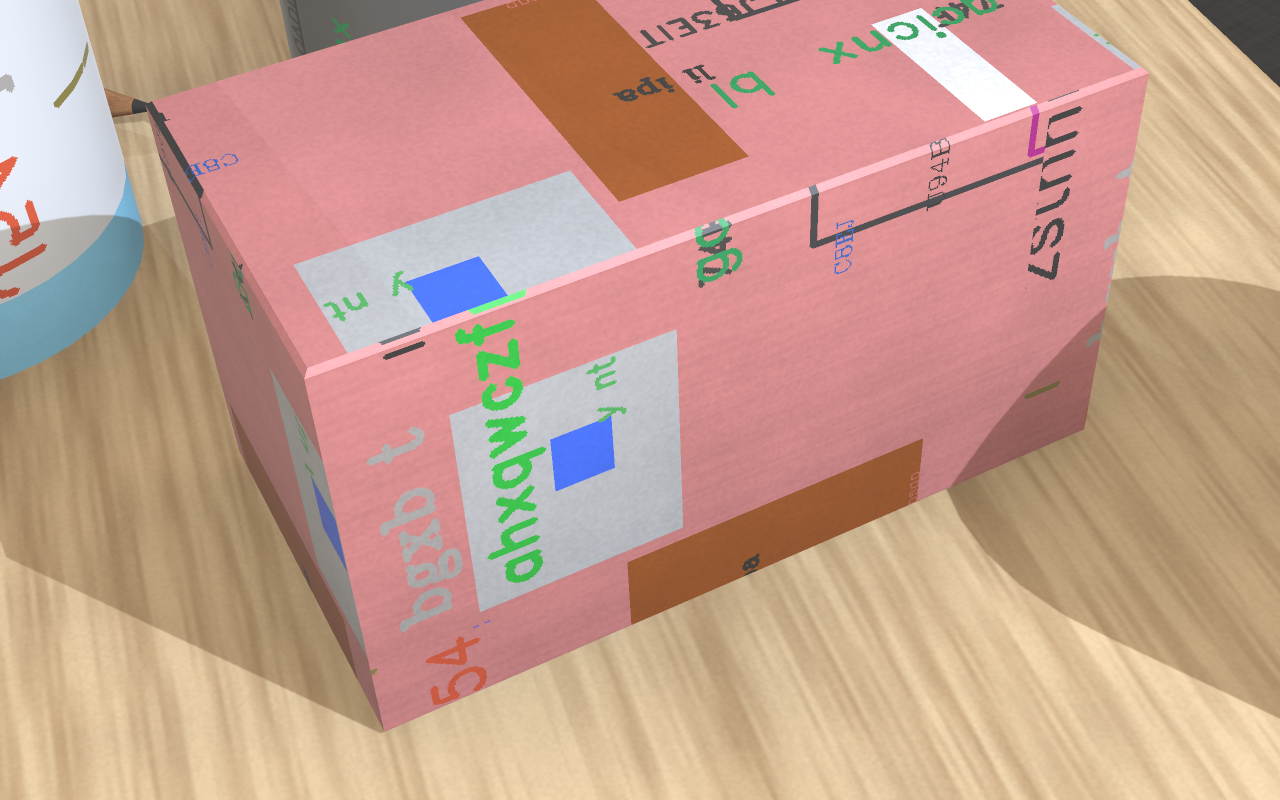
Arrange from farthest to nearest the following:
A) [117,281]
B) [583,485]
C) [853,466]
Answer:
[117,281]
[853,466]
[583,485]

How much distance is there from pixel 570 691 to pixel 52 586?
8.3 cm

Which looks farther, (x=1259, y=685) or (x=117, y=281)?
(x=117, y=281)

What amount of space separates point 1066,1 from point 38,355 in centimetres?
22.2

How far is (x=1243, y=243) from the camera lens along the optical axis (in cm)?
32.7

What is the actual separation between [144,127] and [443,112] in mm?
143

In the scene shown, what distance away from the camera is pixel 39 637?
27.2 centimetres

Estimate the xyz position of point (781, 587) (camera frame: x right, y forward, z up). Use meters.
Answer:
(0.021, 0.273, -0.028)

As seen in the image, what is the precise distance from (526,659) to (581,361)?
5.4 centimetres

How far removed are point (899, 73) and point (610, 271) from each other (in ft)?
0.180

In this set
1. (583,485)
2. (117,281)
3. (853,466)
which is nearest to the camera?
(583,485)

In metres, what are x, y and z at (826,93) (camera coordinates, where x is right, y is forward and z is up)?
(0.025, 0.245, 0.041)

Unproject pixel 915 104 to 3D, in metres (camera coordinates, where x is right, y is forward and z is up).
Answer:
(0.037, 0.242, 0.039)

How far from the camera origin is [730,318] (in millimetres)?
237

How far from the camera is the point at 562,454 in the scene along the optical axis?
0.781ft

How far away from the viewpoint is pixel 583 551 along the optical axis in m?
0.252

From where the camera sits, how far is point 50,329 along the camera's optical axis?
0.315m

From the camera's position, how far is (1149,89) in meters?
0.363

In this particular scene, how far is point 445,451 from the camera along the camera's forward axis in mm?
227

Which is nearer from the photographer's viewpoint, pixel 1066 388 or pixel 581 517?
pixel 581 517

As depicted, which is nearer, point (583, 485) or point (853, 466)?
point (583, 485)

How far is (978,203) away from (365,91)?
0.085 meters

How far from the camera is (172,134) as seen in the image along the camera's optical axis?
24.4 cm
